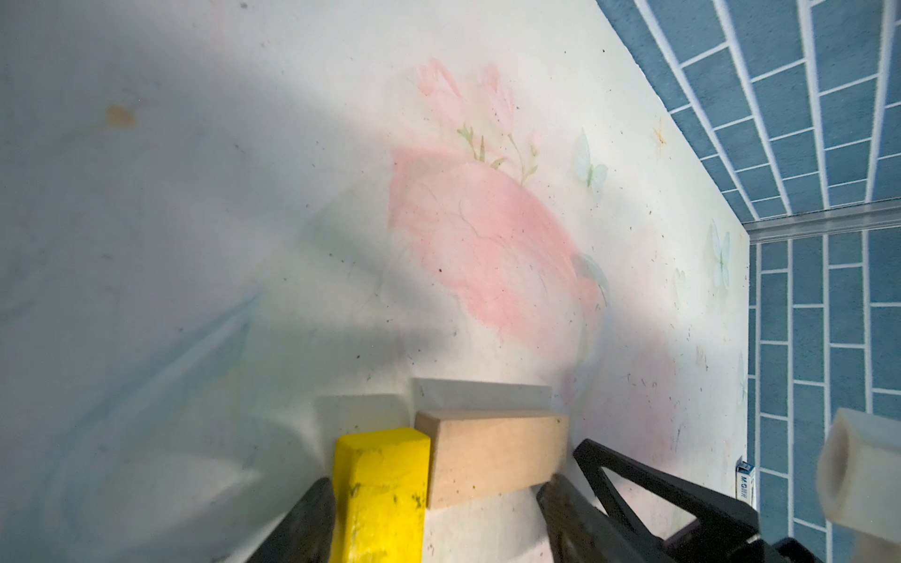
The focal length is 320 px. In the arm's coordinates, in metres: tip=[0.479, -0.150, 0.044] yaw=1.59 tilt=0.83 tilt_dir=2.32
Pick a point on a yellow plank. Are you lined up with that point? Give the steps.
Yellow plank: pixel (379, 486)
Going straight down, the gripper lands at: (410, 462)
Gap right in the picture ≈ -0.012 m
Gap up in the picture ≈ -0.005 m
Picture right, in the arm's axes = (cos(yaw), sin(yaw)) = (cos(1.59), sin(1.59)) = (-0.019, 1.000)
Picture up, in the arm's axes = (-sin(yaw), cos(yaw)) = (-1.000, -0.019)
Move = gap right * picture right + gap up * picture up = -0.012 * (-0.019, 1.000) + (-0.005) * (-1.000, -0.019) = (0.005, -0.012) m
Goal = tip + move = (0.479, -0.150) + (0.005, -0.012) = (0.484, -0.162) m
Length of the move = sqrt(0.005^2 + (-0.012)^2) = 0.013 m
Lined up (within 0.02 m)? 0.013 < 0.02, so yes
